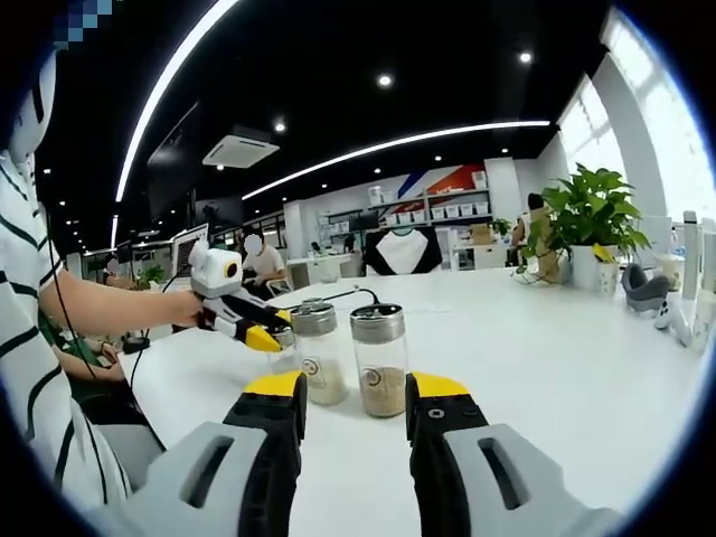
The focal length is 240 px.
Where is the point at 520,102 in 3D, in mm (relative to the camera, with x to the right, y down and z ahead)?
(2521, -2534, 2237)

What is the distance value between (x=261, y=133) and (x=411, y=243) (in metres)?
2.69

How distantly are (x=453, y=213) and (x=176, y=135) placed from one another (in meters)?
4.84

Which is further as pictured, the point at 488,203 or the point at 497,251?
the point at 488,203

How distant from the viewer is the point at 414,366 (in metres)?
0.32

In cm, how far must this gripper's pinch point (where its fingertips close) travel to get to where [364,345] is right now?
8.9

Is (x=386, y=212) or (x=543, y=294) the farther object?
(x=386, y=212)

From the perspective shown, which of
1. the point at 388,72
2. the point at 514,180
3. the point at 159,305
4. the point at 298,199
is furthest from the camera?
the point at 298,199

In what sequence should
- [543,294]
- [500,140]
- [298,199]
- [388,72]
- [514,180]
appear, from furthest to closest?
[298,199] → [514,180] → [500,140] → [388,72] → [543,294]

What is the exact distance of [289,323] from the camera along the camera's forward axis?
327 mm

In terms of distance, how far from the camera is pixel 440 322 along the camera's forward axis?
0.48 m

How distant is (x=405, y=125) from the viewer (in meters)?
3.35

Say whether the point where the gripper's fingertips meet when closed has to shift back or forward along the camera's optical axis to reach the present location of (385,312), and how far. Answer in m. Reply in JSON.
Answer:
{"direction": "forward", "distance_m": 0.095}

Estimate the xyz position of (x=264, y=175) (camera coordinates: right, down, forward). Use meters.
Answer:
(-1.943, -1.997, 4.511)

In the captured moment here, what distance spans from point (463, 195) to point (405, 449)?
5198mm

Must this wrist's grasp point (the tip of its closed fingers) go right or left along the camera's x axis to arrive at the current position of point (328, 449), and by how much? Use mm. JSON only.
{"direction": "left", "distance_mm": 38}

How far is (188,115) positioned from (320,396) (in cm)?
105.5

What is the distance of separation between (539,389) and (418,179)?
5441 mm

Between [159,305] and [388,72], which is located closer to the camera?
[159,305]

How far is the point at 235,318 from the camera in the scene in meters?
0.28

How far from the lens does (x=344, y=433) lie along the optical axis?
20.1 centimetres

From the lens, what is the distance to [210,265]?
28.7cm

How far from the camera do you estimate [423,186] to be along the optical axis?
16.360ft

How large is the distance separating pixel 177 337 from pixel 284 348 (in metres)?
0.52

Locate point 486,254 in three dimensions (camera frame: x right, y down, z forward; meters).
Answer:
(1.569, -0.166, 2.527)

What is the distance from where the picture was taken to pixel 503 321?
405 mm

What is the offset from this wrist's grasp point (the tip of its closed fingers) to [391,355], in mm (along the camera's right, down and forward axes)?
(23, 28, 87)
